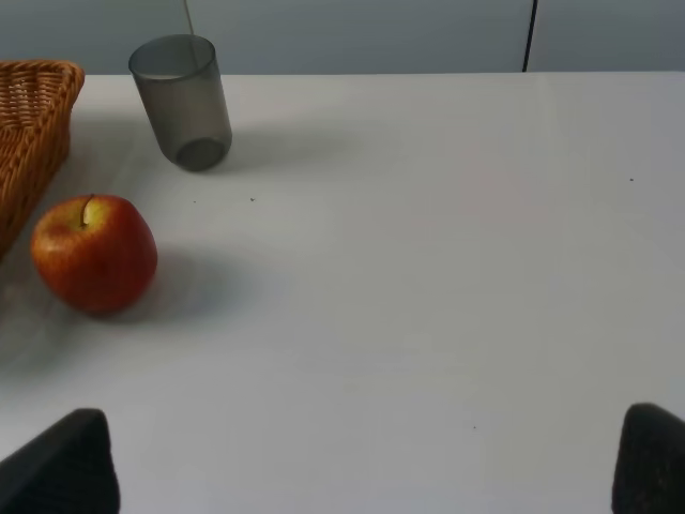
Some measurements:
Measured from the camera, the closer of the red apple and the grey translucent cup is the red apple.
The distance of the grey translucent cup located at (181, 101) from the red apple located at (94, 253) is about 15.9 centimeters.
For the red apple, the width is 7.6 centimeters.
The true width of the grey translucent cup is 6.4 centimeters.
